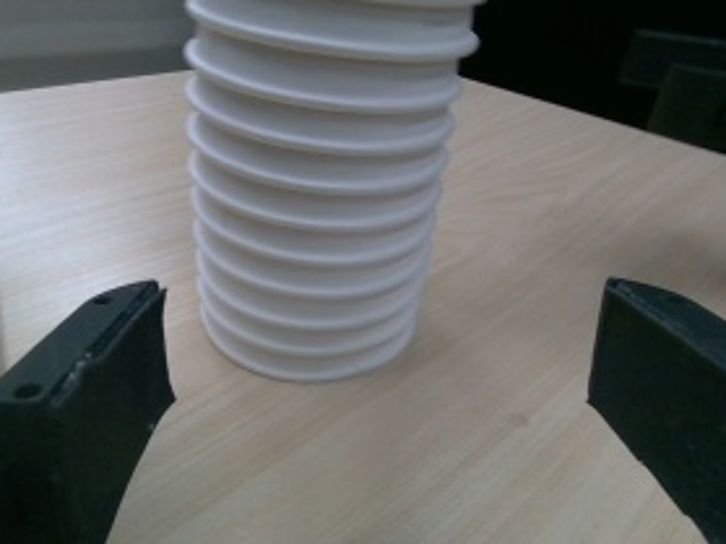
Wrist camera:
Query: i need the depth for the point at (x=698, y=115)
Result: Around 7.8 in.
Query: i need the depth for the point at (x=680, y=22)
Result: Around 21.5 in.
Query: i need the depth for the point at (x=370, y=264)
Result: Around 6.9 in.
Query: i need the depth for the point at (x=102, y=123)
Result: Around 15.1 in.
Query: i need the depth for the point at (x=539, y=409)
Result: Around 7.8 in.
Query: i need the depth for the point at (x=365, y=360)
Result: Around 7.8 in.
